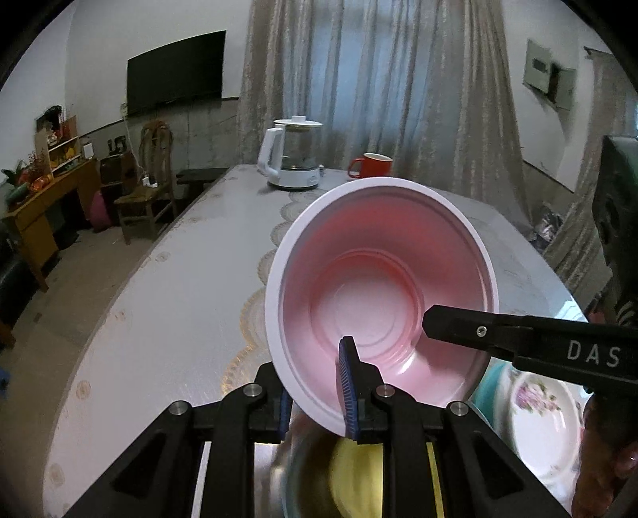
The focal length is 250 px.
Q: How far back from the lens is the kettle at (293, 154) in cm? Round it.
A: From where the picture was taken, the kettle at (293, 154) is about 52cm away.
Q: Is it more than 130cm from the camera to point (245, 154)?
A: Yes
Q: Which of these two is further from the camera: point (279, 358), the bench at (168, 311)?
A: Between point (279, 358) and the bench at (168, 311), the greater distance from the camera belongs to the bench at (168, 311).
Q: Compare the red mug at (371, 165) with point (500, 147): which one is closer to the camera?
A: Looking at the red mug at (371, 165) and point (500, 147), what sits nearer the lens is the red mug at (371, 165).
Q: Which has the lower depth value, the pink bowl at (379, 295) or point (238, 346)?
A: Checking the pink bowl at (379, 295) against point (238, 346), the one with less depth is the pink bowl at (379, 295).
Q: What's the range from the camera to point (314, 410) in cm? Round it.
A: The camera sees point (314, 410) at a depth of 8cm.
